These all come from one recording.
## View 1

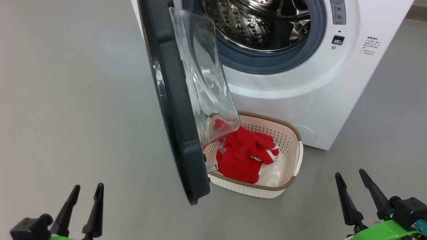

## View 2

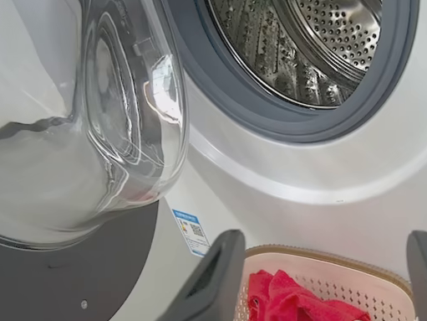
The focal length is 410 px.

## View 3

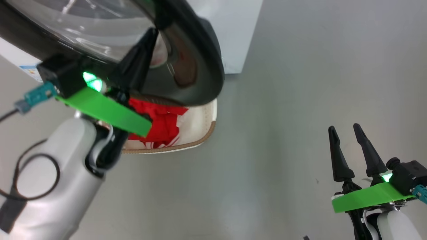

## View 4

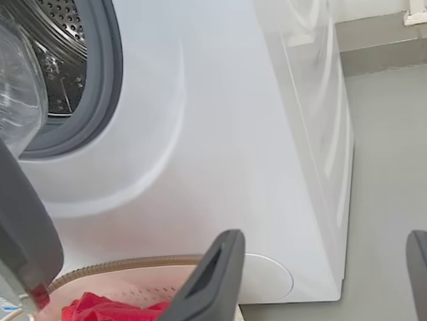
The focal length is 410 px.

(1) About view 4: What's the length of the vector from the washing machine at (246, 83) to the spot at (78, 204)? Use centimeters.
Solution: It comes to 29.5cm.
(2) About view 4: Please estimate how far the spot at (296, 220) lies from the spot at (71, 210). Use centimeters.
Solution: 28.3cm
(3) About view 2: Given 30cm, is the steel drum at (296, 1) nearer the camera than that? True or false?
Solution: False.
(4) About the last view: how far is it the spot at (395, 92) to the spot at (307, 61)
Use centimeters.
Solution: I'd say 60.5cm.
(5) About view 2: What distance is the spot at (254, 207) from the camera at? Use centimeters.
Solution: Somewhere near 60.3cm.
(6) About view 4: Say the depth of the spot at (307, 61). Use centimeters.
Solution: It's roughly 47.9cm from the lens.
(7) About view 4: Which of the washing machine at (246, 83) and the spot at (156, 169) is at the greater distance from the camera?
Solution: The spot at (156, 169), by depth.
